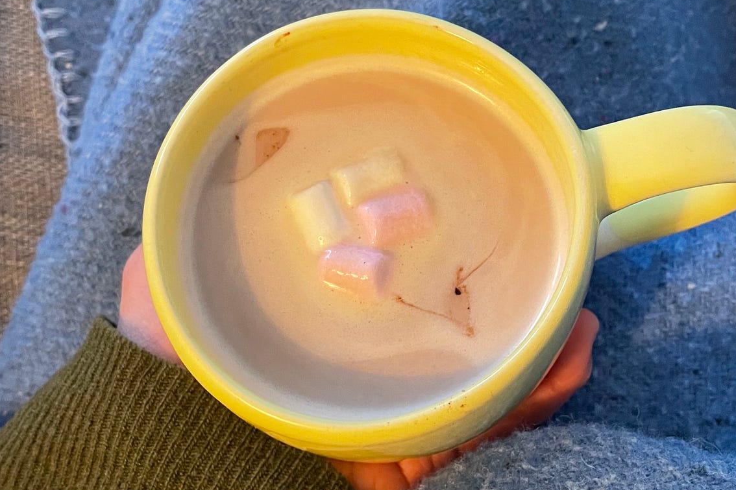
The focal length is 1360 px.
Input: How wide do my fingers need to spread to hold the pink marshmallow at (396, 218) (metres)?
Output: 0.012 metres
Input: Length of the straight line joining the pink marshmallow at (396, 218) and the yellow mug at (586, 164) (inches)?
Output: 1.7 inches
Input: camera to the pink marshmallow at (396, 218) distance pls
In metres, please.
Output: 0.301 metres
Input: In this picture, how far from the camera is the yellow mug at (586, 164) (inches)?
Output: 11.3 inches
